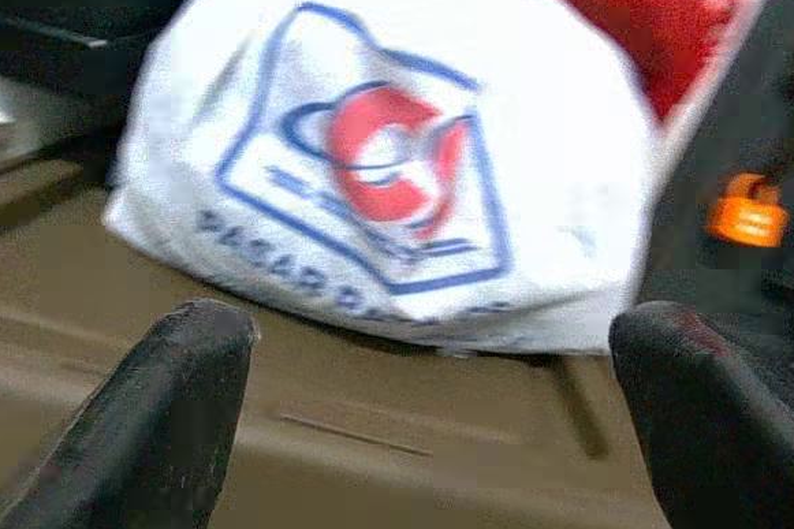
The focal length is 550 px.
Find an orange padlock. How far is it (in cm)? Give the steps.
Pixel: (749, 216)
Edge pixels: (741, 244), (758, 175)
Apparent size = √((758 − 741)² + (244 − 175)²) = 71 px
True size ≈ 9.8 cm
Distance = focal length × true size ÷ apparent size = 550 × 9.8 ÷ 71 = 75.9 cm
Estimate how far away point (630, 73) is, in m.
0.36
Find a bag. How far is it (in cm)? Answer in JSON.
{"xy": [354, 151], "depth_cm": 27.6}
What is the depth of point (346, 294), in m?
0.29
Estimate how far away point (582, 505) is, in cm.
24.4
